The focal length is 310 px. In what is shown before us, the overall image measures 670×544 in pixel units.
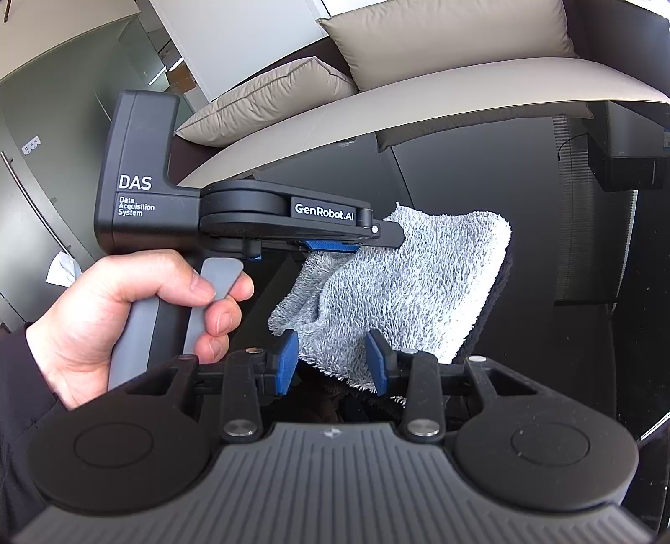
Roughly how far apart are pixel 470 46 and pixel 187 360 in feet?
3.90

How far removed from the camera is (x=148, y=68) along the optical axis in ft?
8.38

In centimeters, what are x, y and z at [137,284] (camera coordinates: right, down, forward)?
(-9.8, 0.9, 13.5)

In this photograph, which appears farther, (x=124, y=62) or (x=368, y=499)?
(x=124, y=62)

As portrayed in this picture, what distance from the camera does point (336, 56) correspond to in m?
1.15

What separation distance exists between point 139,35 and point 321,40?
2.96 metres

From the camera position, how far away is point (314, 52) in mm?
1180

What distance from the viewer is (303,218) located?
143 millimetres

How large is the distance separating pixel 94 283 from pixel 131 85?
371.6 centimetres

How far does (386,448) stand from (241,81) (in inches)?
78.63

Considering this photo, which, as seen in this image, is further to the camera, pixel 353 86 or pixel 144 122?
pixel 353 86

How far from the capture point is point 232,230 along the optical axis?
13.9 cm

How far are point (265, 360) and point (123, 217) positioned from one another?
9.9 cm

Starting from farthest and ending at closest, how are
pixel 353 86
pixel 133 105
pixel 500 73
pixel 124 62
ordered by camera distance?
pixel 124 62 → pixel 353 86 → pixel 500 73 → pixel 133 105

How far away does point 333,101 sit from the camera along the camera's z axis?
1202 millimetres

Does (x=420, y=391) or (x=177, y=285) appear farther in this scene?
(x=177, y=285)

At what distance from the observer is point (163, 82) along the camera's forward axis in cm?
276.9

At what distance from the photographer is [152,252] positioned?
0.14 m

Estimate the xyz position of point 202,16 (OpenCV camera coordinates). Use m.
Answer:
(-0.781, -1.511, 1.305)

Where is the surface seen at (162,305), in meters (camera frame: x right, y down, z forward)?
(-0.093, 0.022, 0.152)

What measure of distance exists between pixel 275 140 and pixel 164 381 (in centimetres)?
108.8

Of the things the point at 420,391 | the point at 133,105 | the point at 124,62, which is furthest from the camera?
the point at 124,62

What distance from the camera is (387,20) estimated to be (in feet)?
2.86
